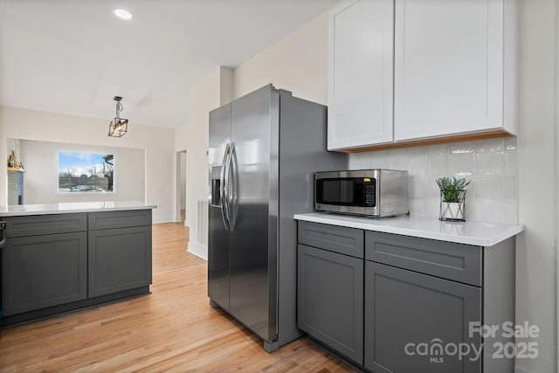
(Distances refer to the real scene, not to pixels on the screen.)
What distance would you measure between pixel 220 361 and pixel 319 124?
1.80 meters

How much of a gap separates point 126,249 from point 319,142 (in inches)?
83.0

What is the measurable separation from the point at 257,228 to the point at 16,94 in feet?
19.3

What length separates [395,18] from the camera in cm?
178

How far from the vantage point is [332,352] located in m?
1.90

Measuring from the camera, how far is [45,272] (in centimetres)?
233

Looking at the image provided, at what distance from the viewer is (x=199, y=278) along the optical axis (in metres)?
3.44

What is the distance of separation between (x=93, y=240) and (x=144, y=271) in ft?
1.88

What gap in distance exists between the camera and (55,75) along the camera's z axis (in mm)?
4191

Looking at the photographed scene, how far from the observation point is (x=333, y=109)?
7.16ft

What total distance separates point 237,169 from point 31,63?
368 centimetres

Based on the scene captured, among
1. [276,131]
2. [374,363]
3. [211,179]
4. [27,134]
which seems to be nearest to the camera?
[374,363]

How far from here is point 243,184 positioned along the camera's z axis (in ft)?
7.05

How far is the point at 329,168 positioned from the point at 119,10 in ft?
7.97

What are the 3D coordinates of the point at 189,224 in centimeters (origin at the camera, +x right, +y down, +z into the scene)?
(-154, 64, 479)

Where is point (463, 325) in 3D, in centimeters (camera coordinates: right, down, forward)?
(80, 61, 123)

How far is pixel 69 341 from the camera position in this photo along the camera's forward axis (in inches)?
79.7

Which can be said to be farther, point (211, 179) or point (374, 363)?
point (211, 179)

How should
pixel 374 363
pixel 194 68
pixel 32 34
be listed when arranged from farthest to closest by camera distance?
pixel 194 68, pixel 32 34, pixel 374 363

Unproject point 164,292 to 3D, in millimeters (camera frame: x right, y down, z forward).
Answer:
(-1220, 1122, 2990)

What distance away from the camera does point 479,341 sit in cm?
119

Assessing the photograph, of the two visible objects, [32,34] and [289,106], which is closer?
[289,106]

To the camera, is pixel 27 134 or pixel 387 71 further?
pixel 27 134
